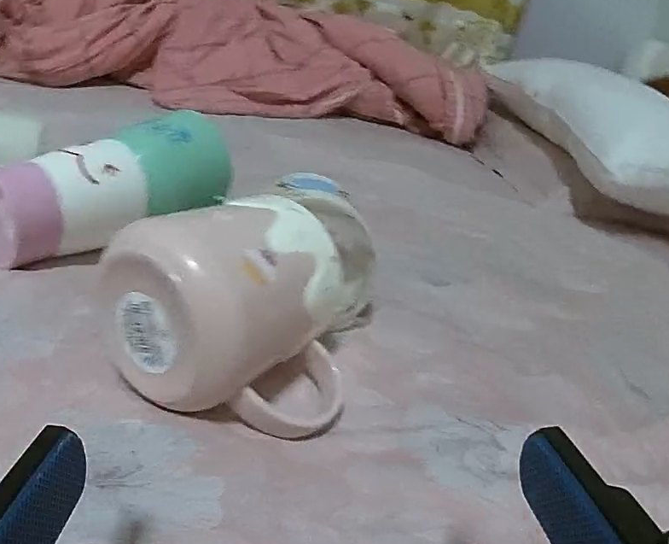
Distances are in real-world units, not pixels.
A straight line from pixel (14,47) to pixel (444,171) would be 88.1 cm long.
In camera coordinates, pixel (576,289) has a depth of 50.9 cm.
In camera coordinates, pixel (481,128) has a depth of 116.1 cm.
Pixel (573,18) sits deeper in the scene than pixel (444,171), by 39.1 cm.
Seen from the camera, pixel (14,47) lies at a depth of 85.0 cm.
